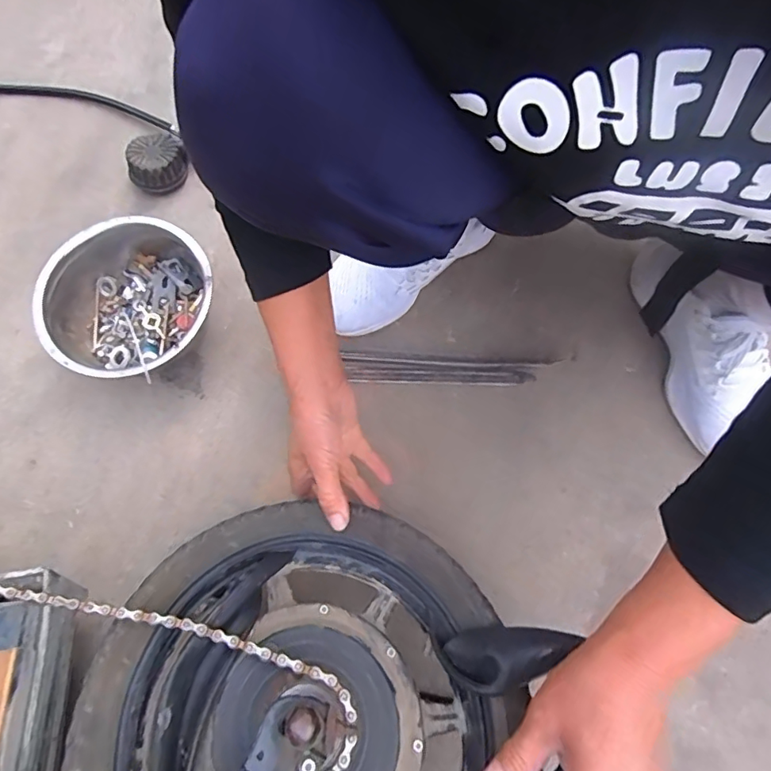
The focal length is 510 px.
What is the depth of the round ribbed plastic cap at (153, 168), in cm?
66.3
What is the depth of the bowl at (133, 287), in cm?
57.4
